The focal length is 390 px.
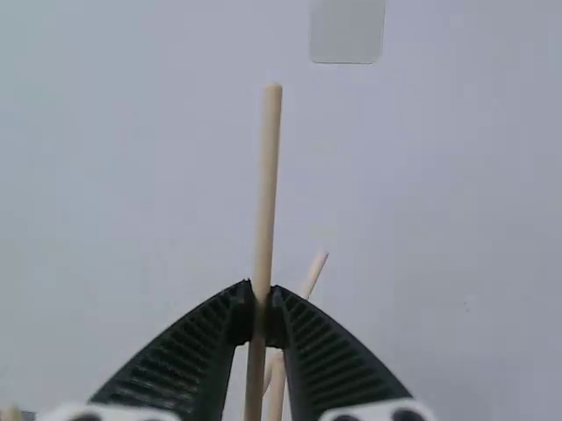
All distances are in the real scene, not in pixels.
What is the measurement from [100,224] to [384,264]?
0.812ft

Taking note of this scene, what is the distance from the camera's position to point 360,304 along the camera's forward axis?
345mm

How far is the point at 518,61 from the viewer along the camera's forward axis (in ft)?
0.920

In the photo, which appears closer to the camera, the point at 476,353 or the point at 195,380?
the point at 195,380

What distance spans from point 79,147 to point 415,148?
274 mm

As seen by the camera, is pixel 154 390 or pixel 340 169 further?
pixel 340 169

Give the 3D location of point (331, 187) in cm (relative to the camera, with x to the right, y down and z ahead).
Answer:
(3.4, -1.9, 32.3)

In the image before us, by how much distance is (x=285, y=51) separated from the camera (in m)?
0.296

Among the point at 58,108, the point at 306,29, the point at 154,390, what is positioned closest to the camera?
the point at 154,390

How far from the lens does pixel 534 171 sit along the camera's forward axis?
29.9 cm

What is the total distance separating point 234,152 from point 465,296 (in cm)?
22.8

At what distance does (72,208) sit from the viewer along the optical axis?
0.347 metres

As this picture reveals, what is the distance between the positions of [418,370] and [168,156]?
0.288 metres

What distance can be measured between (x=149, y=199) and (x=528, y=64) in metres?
0.308

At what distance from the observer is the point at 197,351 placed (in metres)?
0.091

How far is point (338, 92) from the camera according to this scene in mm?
301

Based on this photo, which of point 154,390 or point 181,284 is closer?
point 154,390

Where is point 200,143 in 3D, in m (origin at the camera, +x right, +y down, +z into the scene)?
(-0.073, -0.055, 0.324)

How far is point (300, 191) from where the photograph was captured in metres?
0.324

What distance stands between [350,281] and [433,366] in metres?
0.109

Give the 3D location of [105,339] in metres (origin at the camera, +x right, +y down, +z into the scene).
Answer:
(-0.175, 0.123, 0.377)

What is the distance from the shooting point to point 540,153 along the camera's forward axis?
0.968 feet

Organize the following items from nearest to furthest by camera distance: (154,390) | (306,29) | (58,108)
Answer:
(154,390) < (306,29) < (58,108)
